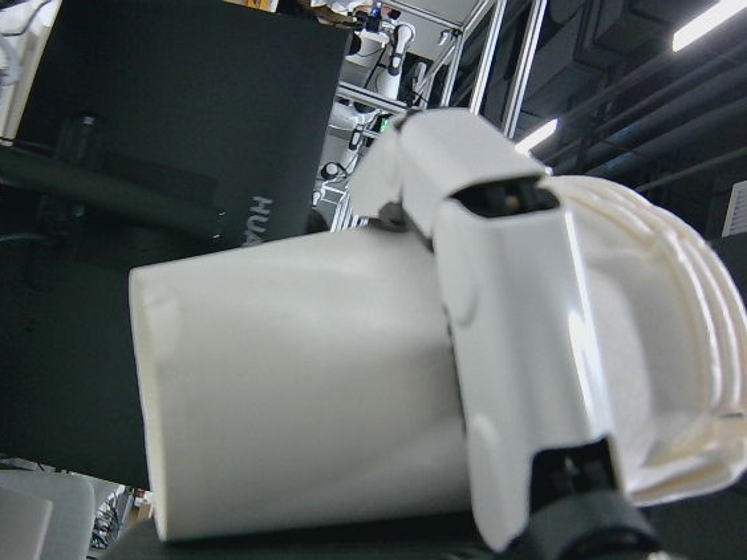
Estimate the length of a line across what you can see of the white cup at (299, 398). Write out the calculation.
True size ≈ 5.2 cm
Edge pixels: (281, 242), (315, 524)
Apparent size = √((315 - 281)² + (524 - 242)²) = 284 px
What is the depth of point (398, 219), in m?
0.115
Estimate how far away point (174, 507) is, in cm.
10.0
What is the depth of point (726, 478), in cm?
10.8
